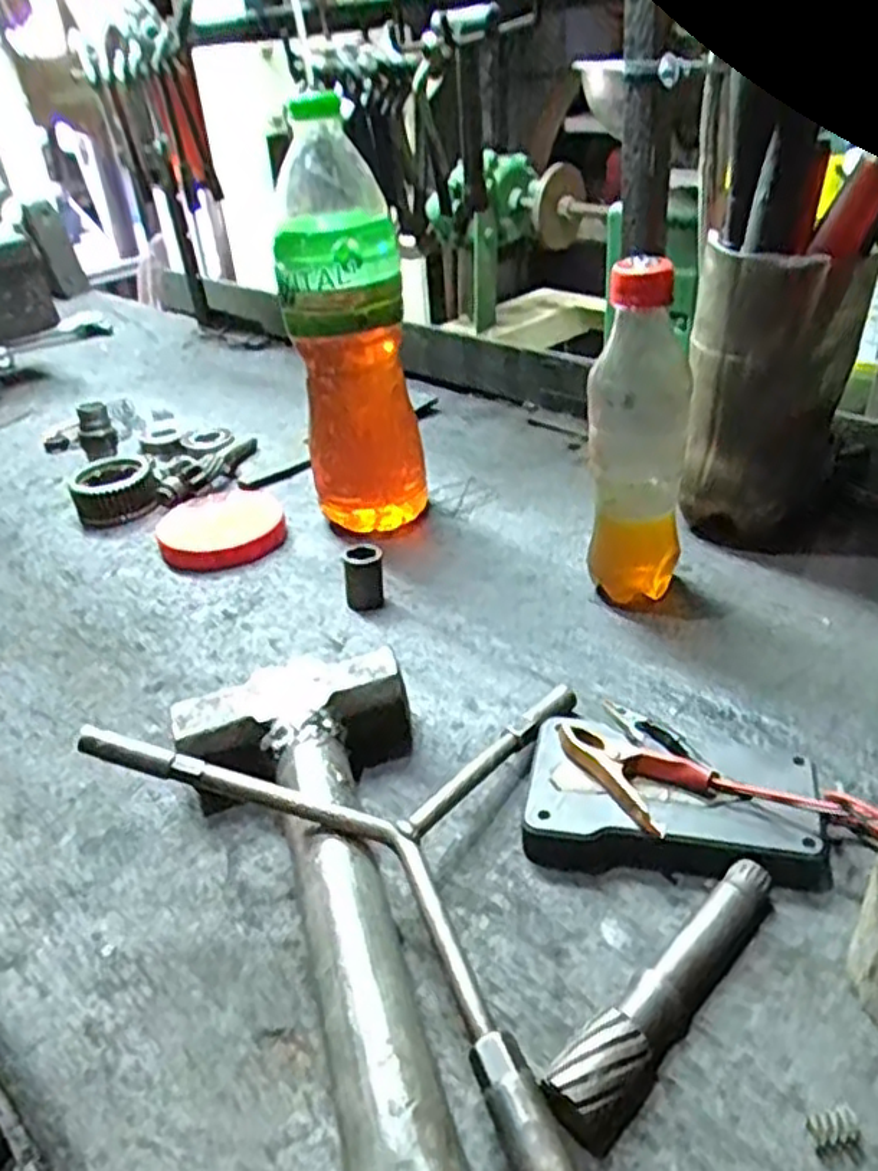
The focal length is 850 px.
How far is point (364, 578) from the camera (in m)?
0.50
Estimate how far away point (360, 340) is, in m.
0.51
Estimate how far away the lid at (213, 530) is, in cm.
60.5
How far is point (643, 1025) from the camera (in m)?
0.29
